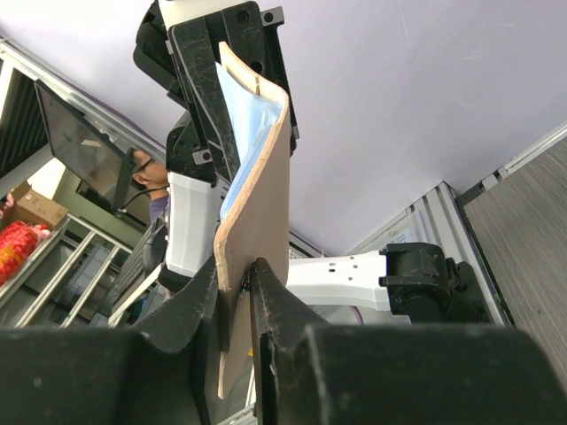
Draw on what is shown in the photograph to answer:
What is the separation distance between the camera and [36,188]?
3.88 meters

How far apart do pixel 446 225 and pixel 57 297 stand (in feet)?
12.98

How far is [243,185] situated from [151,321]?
58 mm

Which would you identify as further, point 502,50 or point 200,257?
point 502,50

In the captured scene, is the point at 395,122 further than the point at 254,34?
Yes

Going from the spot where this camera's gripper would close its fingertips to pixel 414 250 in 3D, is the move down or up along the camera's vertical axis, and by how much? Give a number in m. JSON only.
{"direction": "down", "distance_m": 0.026}

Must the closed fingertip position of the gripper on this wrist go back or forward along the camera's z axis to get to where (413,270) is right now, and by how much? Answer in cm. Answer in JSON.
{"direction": "forward", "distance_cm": 31.5}

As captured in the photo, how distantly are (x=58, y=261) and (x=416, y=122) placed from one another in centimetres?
412.5

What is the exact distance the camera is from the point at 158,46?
314 mm

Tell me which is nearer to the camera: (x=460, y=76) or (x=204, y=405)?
(x=204, y=405)

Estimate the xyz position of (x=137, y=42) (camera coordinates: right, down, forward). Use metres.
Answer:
(-0.125, -0.146, 0.317)

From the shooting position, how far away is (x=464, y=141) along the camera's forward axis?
705mm

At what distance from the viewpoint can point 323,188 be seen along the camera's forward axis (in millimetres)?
793

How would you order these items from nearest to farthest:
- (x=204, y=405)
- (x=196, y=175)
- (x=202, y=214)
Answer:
(x=204, y=405) < (x=196, y=175) < (x=202, y=214)

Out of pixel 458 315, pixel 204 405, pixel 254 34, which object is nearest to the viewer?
pixel 204 405

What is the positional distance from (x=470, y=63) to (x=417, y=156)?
0.17m

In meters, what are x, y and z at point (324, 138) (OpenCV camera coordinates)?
(0.074, -0.137, 0.727)

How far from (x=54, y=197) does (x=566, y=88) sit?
4.39 metres

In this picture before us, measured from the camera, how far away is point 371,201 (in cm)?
80.3

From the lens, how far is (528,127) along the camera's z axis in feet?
2.23

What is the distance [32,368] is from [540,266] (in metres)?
0.58

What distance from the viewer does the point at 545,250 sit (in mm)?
506

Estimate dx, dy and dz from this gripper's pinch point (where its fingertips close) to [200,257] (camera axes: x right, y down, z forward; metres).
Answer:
(-0.088, 0.038, 0.336)

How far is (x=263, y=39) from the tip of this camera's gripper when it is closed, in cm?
15.0

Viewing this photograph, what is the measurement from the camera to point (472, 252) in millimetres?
594

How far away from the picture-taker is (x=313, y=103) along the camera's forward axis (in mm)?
687

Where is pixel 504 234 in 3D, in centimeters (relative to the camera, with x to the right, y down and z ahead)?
(30.8, 3.1, 57.0)
